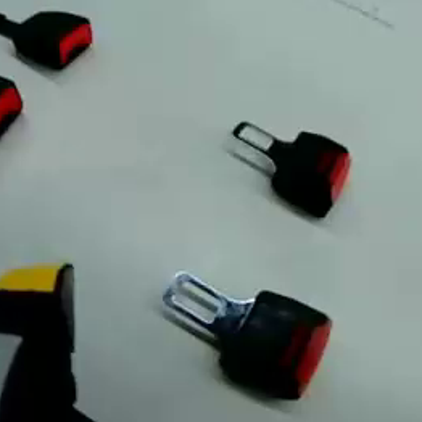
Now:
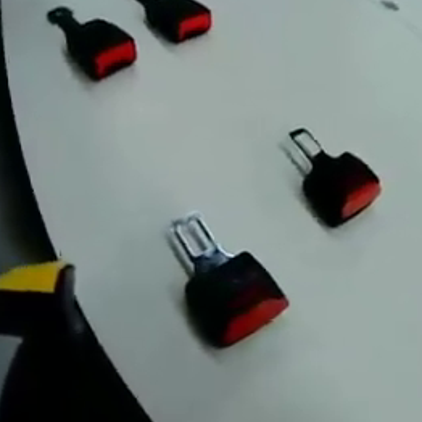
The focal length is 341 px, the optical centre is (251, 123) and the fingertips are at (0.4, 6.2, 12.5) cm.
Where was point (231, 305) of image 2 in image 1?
[286, 359]
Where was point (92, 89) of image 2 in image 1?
out of view
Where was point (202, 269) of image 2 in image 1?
[227, 333]
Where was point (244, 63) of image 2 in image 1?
[143, 73]
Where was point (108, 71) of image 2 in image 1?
out of view
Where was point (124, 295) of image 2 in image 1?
[162, 397]
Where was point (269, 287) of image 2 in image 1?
[310, 317]
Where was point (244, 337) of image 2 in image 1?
[308, 382]
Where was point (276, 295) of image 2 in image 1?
[320, 321]
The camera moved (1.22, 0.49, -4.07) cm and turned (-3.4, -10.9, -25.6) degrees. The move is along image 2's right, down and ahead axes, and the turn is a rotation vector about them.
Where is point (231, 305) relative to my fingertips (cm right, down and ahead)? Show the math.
In image 1: (286, 359)
Lens distortion: too large to triangulate
Estimated depth ~ 17.0 cm
Right of the camera ~ -1.1 cm
Down from the camera ~ 10.1 cm
From the fingertips = (right, down, depth) - fingertips = (-1.1, 10.1, 17.0) - (0.4, 6.2, 12.5) = (-1.5, 3.9, 4.5) cm
Is that point where the fingertips would close? no
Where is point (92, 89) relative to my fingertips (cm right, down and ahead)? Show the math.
In image 1: out of view, so can't triangulate
Estimated depth ~ 29.0 cm
Right of the camera ~ -14.6 cm
Down from the camera ~ -3.1 cm
From the fingertips = (right, down, depth) - fingertips = (-14.6, -3.1, 29.0) - (0.4, 6.2, 12.5) = (-15.0, -9.3, 16.5) cm
Is that point where the fingertips would close? no
